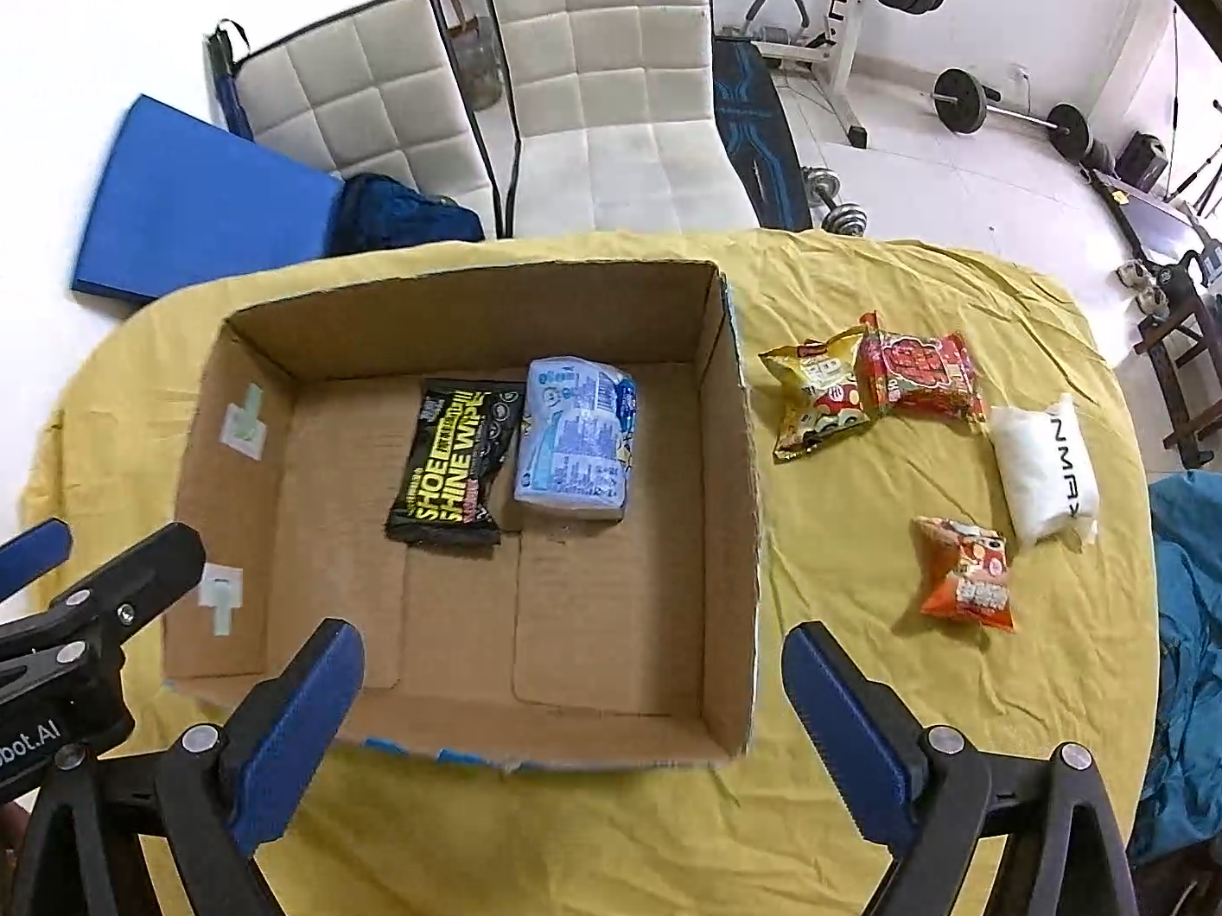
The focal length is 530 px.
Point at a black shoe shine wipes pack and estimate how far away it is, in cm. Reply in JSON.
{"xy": [455, 465], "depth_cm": 34.5}
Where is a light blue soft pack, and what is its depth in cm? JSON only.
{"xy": [575, 439], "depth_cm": 31.7}
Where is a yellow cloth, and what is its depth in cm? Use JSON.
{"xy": [791, 826], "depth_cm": 27.0}
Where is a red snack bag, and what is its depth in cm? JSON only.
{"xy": [921, 374], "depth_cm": 32.8}
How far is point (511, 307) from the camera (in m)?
0.312
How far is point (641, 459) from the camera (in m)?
0.350
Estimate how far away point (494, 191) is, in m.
0.871
